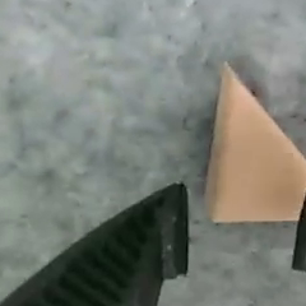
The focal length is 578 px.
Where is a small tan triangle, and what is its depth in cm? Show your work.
Location: (244, 168)
Edges: (206, 187), (278, 128)
Apparent size = √((278 − 206)² + (187 − 128)²) = 93 px
True size ≈ 2.1 cm
Depth = focal length × true size / apparent size = 578 × 2.1 / 93 = 13.1 cm
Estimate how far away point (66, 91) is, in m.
0.120
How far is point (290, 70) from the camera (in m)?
0.130
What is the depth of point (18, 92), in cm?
11.8
